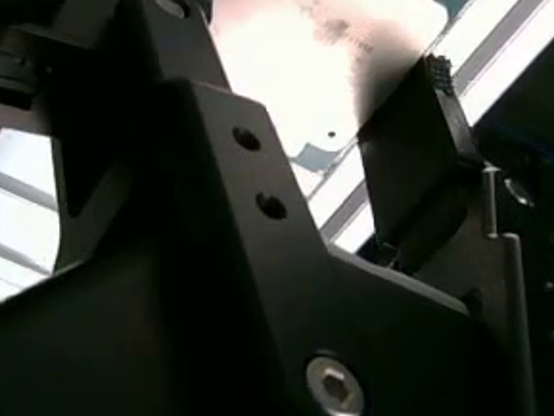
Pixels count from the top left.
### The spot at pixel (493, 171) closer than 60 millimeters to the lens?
No

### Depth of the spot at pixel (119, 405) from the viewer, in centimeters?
It's 6.6 centimeters away.

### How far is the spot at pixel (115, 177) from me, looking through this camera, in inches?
I'd estimate 3.9 inches.

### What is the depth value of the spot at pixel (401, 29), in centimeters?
14.7 centimeters, roughly.

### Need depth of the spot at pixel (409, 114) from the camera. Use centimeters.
It's about 15.1 centimeters away.

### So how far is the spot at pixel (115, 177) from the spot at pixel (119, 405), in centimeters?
About 3.9 centimeters apart.

